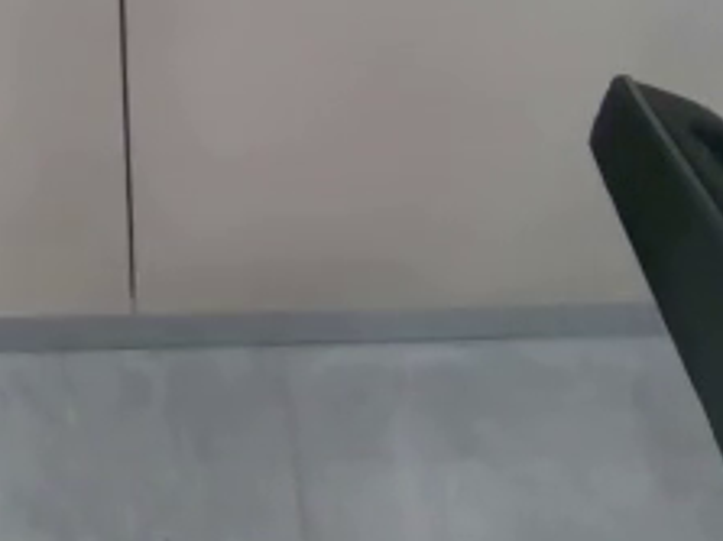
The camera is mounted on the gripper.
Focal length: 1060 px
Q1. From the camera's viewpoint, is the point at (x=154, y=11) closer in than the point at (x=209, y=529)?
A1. Yes.

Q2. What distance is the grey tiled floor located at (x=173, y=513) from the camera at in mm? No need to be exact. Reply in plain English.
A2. The camera sees the grey tiled floor located at (x=173, y=513) at a depth of 833 mm.

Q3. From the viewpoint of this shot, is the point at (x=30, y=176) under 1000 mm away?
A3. Yes.

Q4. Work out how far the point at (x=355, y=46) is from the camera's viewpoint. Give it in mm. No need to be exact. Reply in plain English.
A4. The range from the camera to the point at (x=355, y=46) is 632 mm.

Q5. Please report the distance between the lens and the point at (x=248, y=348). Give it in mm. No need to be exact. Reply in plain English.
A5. The point at (x=248, y=348) lies at roughly 942 mm from the camera.

